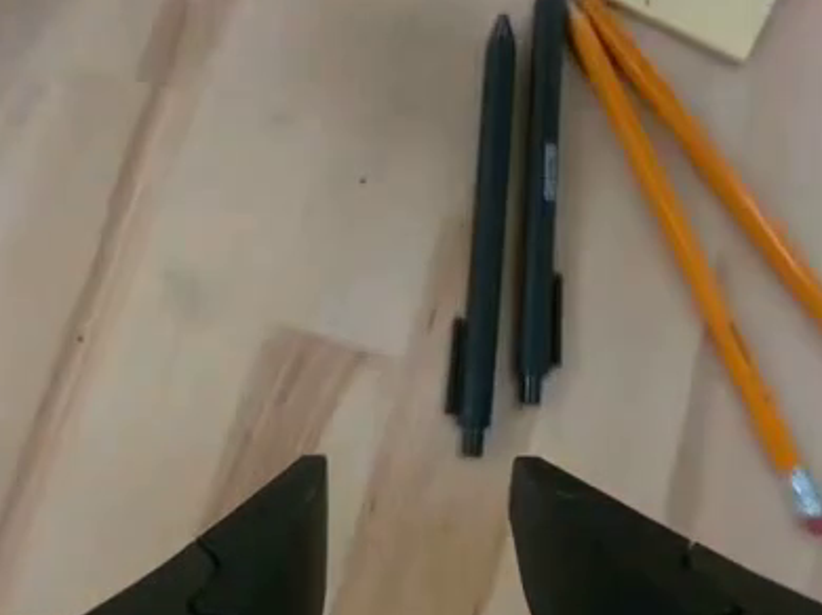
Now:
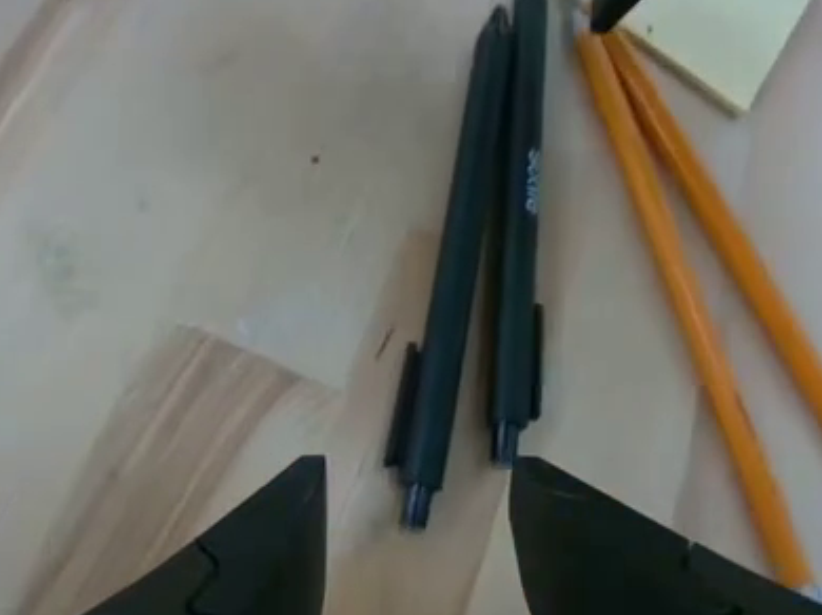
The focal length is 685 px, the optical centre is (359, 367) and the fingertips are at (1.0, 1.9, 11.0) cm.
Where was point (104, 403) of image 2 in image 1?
[233, 389]
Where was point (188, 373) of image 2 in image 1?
[289, 360]
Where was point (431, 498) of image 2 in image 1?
[482, 433]
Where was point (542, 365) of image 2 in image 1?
[563, 319]
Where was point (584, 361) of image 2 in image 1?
[600, 310]
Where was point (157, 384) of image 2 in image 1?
[268, 370]
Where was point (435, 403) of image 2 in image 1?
[478, 363]
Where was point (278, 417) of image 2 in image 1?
[356, 386]
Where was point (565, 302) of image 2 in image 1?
[581, 263]
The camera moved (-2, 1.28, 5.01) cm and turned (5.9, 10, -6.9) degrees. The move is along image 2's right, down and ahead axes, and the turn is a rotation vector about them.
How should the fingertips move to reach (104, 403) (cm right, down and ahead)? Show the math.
Match in image 1: (233, 389)
Lens distortion: small
Without the rotation = (233, 389) rotated by (-5.9, -10, 6.9) degrees = (96, 439)
Disparity in y = 439 - 403 = 36 px
Pixels from centre = 439 - 367 = 72 px
Depth = (focal length * move down - pixels from centre * move ahead) / disparity = (685 * 1.28 - 72 * 5.01) / 36 = (876.8 - 360.72) / 36 = 516.08 / 36 = 14.3 cm
Right of the camera = (x - centre x) * depth / focal length = (104 - 359) * 14.3 / 685 = -5.3 cm
Down from the camera = (y - centre y) * depth / focal length = (403 - 367) * 14.3 / 685 = 0.8 cm
From the fingertips = (right, down, depth) - fingertips = (-5.3, 0.8, 14.3) - (1.0, 1.9, 11.0) = (-6.3, -1.1, 3.3) cm
Would closing now pinch that exact spot? no
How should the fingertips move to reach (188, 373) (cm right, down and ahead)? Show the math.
Match in image 1: (289, 360)
Lens distortion: small
Without the rotation = (289, 360) rotated by (-5.9, -10, 6.9) degrees = (161, 416)
Disparity in y = 416 - 373 = 43 px
Pixels from centre = 416 - 367 = 49 px
Depth = (focal length * move down - pixels from centre * move ahead) / disparity = (685 * 1.28 - 49 * 5.01) / 43 = (876.8 - 245.49) / 43 = 631.31 / 43 = 14.7 cm
Right of the camera = (x - centre x) * depth / focal length = (188 - 359) * 14.7 / 685 = -3.7 cm
Down from the camera = (y - centre y) * depth / focal length = (373 - 367) * 14.7 / 685 = 0.1 cm
From the fingertips = (right, down, depth) - fingertips = (-3.7, 0.1, 14.7) - (1.0, 1.9, 11.0) = (-4.7, -1.8, 3.7) cm
Would closing now pinch that exact spot? no
